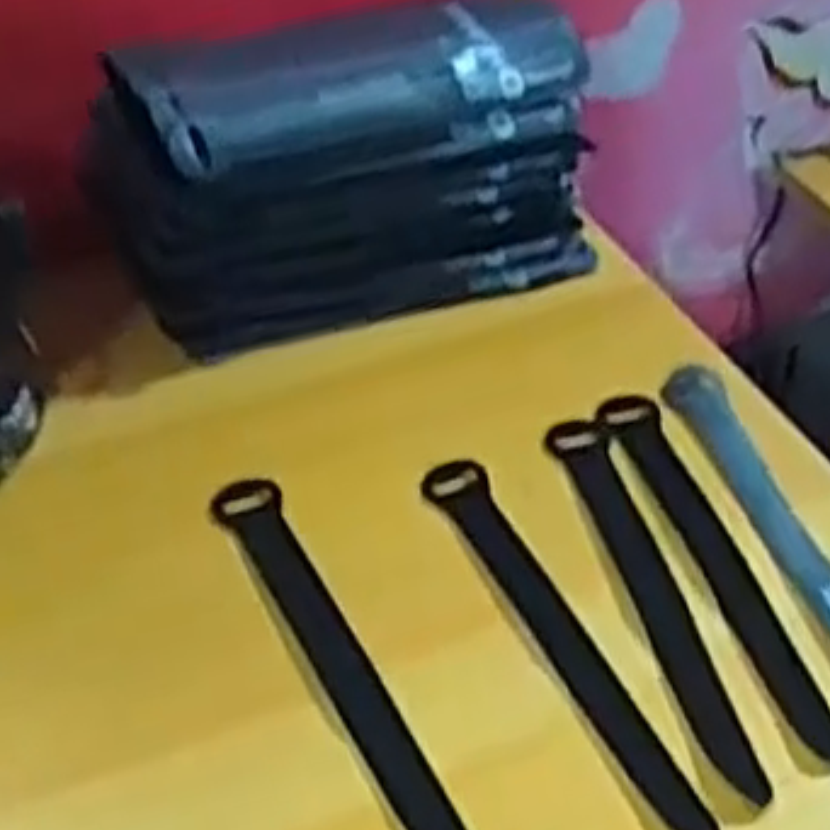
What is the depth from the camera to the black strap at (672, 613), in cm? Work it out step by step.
Opposite edges: (564, 422), (761, 805)
True size across the line of sight ≈ 16.3 cm
Size in pixels = sqrt((761 - 564)^2 + (805 - 422)^2) = 431 px
Focal length ≈ 1510 px
Depth = focal length * true size / size in pixels = 1510 * 16.3 / 431 = 57.1 cm
